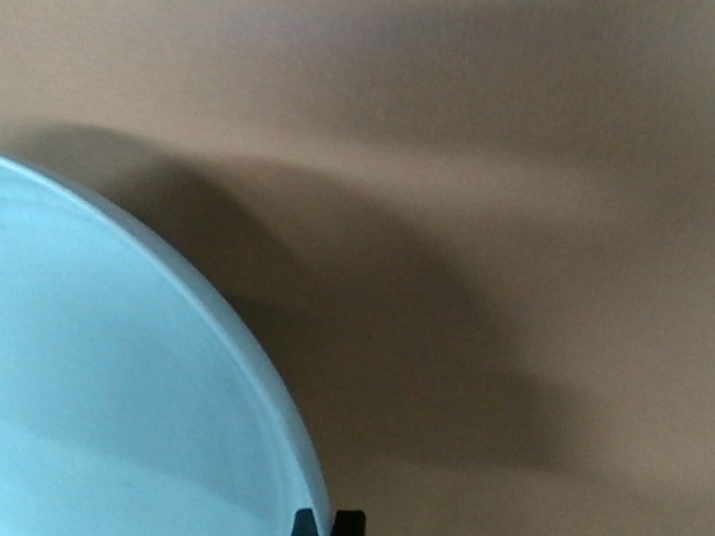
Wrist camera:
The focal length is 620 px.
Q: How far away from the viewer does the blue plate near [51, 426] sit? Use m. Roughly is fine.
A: 0.19 m, roughly.
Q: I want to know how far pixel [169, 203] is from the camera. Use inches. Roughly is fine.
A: 8 in or so.
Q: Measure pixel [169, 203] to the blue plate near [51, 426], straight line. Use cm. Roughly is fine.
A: 8 cm
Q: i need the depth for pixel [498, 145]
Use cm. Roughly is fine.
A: 15 cm.
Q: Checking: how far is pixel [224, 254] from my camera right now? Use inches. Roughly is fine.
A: It's roughly 8 in from the lens.
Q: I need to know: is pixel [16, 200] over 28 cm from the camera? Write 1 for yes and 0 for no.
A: 0
